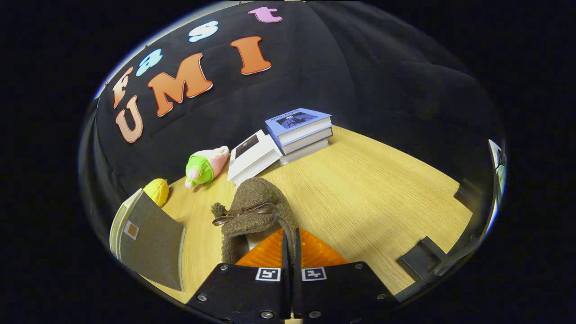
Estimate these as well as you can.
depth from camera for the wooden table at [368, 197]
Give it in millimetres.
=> The camera is 233 mm from the wooden table at [368, 197].
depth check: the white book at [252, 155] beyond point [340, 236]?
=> Yes.
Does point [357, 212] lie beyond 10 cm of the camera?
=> Yes.
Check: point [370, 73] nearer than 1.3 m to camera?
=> Yes.
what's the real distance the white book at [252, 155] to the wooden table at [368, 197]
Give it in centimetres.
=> Just about 33.5 cm.
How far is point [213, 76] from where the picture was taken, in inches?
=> About 20.6 in from the camera.
